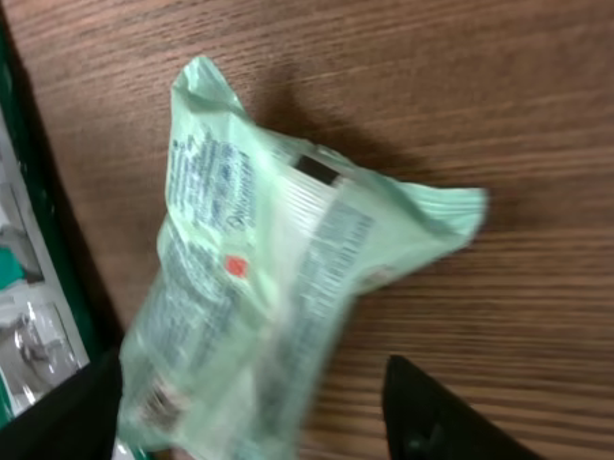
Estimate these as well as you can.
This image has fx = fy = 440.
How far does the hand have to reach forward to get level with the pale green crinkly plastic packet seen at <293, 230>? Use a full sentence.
The approach depth from the fingertips to the pale green crinkly plastic packet seen at <293, 230> is about 1.2 centimetres.
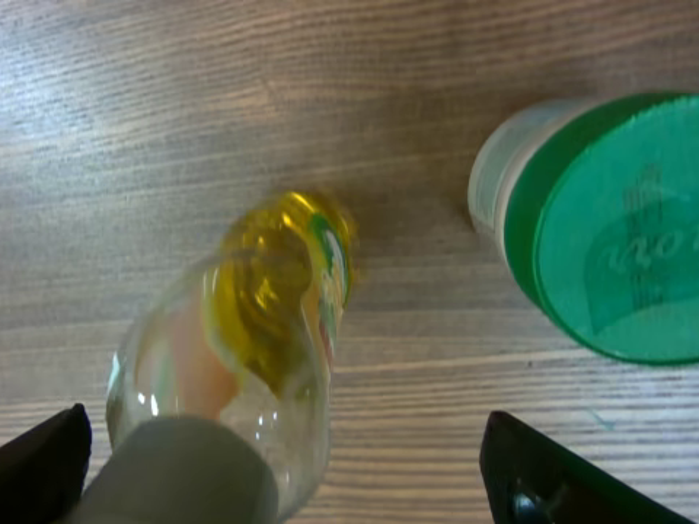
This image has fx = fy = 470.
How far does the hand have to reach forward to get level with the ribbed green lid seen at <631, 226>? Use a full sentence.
The approach depth from the fingertips to the ribbed green lid seen at <631, 226> is about 3.0 centimetres.
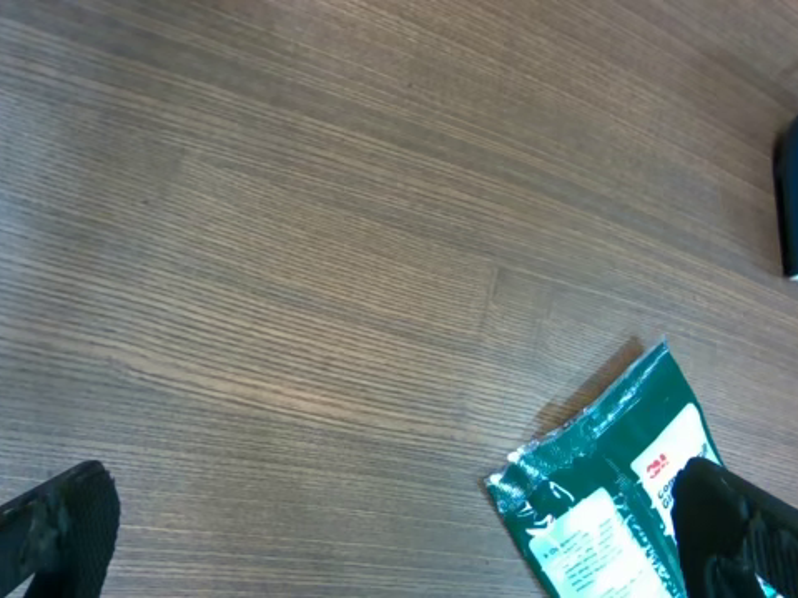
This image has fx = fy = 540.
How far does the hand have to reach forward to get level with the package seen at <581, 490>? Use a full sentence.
The approach depth from the fingertips to the package seen at <581, 490> is about 14.4 centimetres.
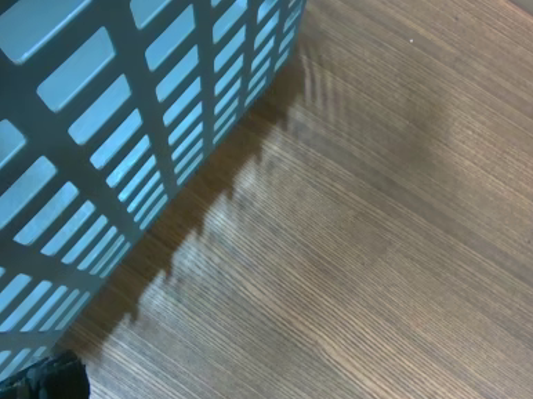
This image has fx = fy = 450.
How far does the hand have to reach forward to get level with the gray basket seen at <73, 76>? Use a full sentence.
The approach depth from the fingertips to the gray basket seen at <73, 76> is about 5.8 centimetres.
